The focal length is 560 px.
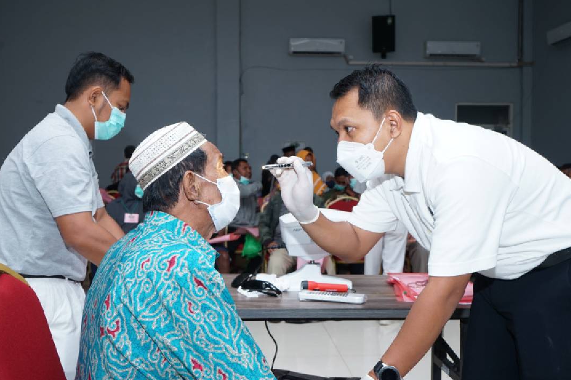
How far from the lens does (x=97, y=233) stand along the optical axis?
1637 mm

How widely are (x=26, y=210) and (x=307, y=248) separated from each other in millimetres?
906

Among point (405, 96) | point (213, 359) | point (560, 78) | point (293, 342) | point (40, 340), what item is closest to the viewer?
point (213, 359)

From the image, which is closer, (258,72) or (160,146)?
(160,146)

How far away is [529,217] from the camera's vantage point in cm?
132

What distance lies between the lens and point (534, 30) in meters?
8.80

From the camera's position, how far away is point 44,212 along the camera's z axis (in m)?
1.68

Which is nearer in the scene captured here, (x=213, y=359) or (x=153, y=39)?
(x=213, y=359)

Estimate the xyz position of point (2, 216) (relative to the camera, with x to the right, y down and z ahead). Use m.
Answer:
(-0.85, 0.08, 1.69)

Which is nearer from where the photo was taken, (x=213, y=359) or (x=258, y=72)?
(x=213, y=359)

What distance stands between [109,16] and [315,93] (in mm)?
3258

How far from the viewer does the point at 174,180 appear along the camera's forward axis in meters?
1.18

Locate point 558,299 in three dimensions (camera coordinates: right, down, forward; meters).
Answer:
(0.64, 0.26, 1.33)

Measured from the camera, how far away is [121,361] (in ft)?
3.11

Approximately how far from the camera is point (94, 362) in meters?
0.99

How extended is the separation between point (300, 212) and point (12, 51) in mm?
7989

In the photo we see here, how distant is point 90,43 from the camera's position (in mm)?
8285

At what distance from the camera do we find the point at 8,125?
8249 millimetres

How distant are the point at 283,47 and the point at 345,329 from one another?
18.6 ft

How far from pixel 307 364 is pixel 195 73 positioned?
615 centimetres

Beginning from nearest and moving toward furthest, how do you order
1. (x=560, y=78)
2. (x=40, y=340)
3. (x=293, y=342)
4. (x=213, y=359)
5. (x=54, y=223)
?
(x=213, y=359) → (x=40, y=340) → (x=54, y=223) → (x=293, y=342) → (x=560, y=78)

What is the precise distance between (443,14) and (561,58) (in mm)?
1856

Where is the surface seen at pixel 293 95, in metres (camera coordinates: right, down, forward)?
(0.13, -1.45, 8.62)
